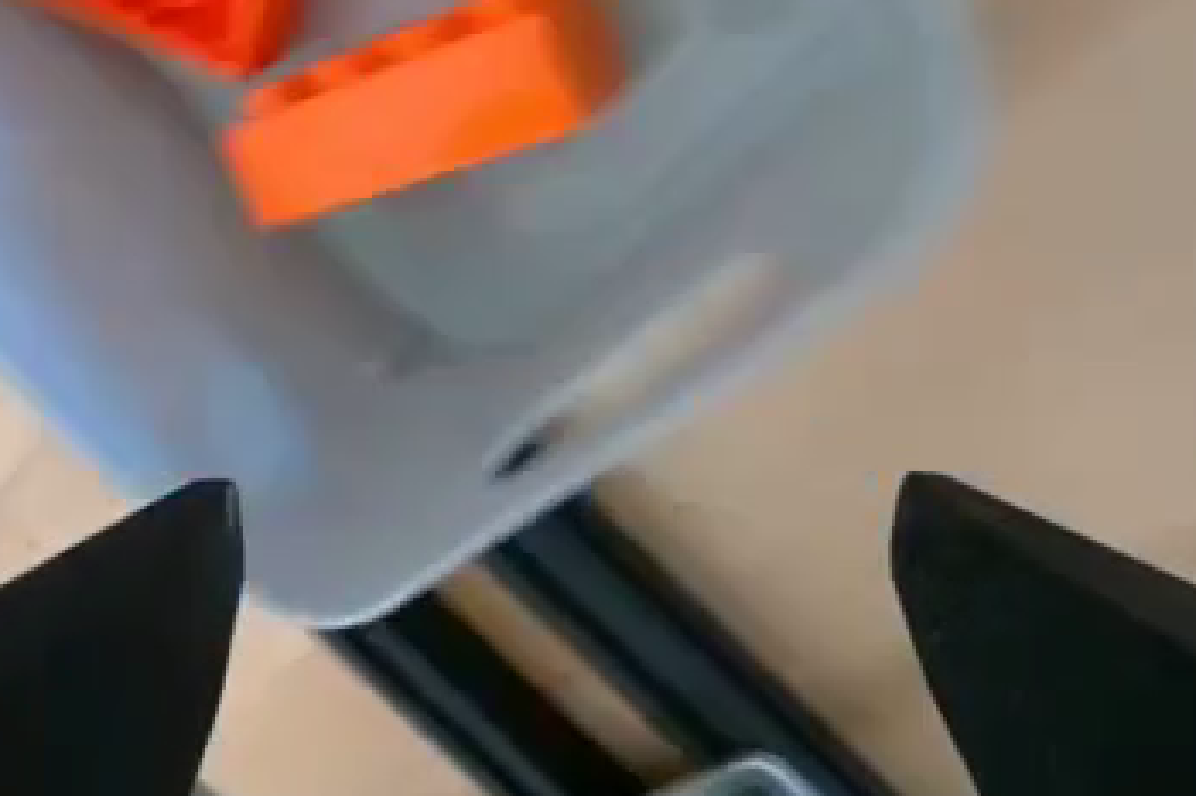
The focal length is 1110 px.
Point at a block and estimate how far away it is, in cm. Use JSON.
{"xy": [469, 87], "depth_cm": 18.1}
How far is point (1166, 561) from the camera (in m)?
0.20
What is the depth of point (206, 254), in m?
0.22
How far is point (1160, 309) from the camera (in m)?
0.18
